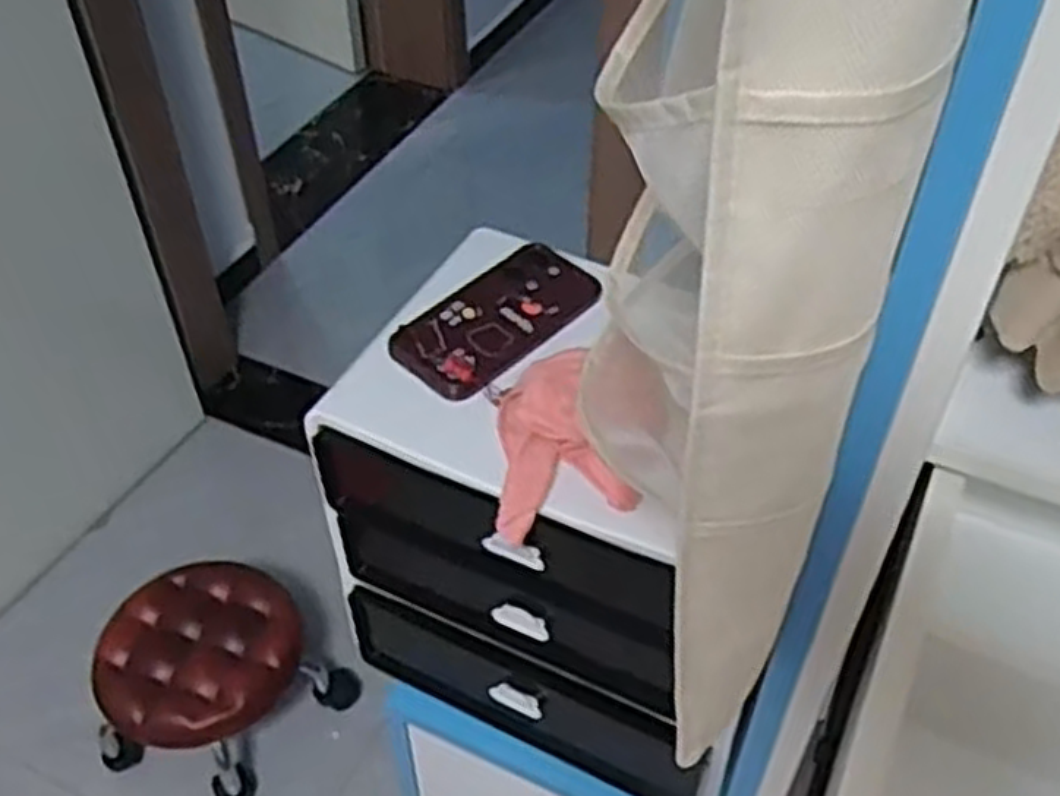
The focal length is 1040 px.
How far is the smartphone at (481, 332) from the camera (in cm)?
78.3
